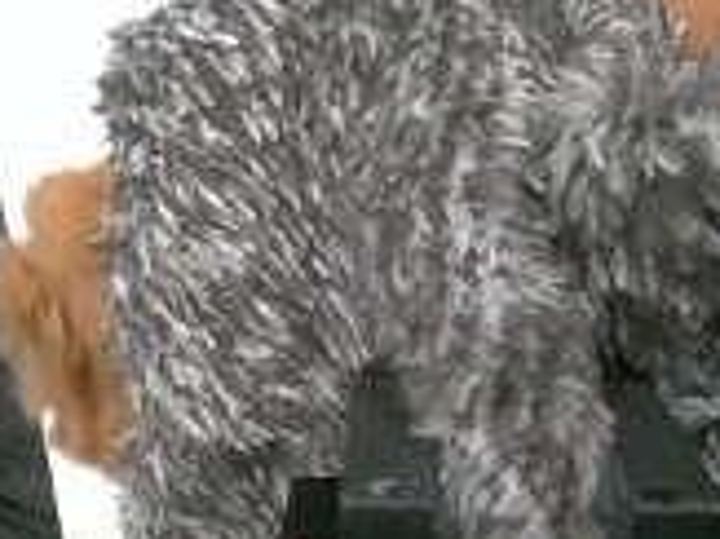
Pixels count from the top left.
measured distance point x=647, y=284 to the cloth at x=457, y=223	2.1 centimeters
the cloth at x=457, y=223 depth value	9.6 centimeters
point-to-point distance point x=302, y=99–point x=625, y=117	4.8 centimeters
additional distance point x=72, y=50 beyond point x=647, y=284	18.9 centimeters
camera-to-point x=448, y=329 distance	9.0 centimeters
